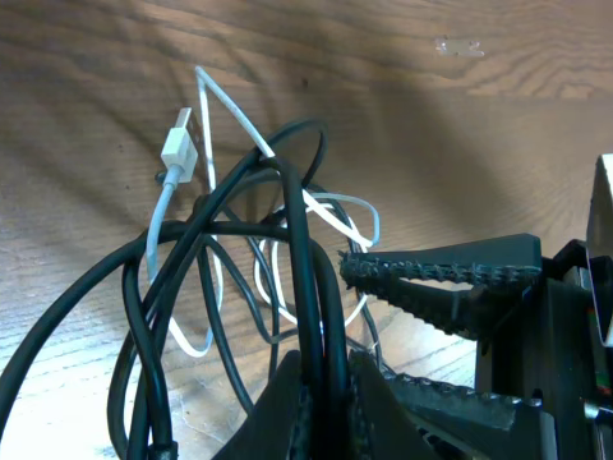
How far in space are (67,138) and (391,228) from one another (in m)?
0.242

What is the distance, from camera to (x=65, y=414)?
0.216 metres

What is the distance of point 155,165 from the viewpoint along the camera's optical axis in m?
0.242

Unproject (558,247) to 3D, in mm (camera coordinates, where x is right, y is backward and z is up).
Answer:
(346, -544, -24)

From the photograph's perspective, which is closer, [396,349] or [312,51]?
[312,51]

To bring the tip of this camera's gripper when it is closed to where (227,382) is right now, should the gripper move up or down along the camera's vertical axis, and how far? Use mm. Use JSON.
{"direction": "down", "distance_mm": 63}

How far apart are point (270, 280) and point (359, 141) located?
0.136 meters

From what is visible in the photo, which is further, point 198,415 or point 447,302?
point 198,415

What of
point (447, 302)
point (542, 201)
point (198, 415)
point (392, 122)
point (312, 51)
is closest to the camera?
point (447, 302)

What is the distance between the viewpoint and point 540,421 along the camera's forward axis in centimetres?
11.4

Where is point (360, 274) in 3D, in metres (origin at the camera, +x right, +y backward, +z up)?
(0.023, -0.175, -0.019)

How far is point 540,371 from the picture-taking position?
131mm

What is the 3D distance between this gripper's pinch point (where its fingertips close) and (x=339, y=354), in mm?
16

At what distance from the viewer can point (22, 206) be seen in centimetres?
20.6

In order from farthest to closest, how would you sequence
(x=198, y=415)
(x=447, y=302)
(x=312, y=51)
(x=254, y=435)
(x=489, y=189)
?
(x=489, y=189) → (x=312, y=51) → (x=198, y=415) → (x=447, y=302) → (x=254, y=435)

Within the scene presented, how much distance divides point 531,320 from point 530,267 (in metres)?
0.019

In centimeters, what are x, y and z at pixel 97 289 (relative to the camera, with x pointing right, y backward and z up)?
(-11.0, -22.5, -3.1)

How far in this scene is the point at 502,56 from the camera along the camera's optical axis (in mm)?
459

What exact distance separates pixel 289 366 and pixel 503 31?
511mm

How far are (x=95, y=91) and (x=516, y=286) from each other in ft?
0.740

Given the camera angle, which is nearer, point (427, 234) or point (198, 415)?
point (198, 415)

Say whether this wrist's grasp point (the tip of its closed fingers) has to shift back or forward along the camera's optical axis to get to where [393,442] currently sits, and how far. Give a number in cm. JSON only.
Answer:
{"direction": "back", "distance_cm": 3.7}

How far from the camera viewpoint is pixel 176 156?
23.7cm

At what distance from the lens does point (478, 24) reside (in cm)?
43.2

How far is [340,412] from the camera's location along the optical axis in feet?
0.257

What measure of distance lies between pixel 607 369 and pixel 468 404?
0.156ft

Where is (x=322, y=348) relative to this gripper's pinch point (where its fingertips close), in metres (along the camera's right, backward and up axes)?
(-0.002, 0.011, 0.010)
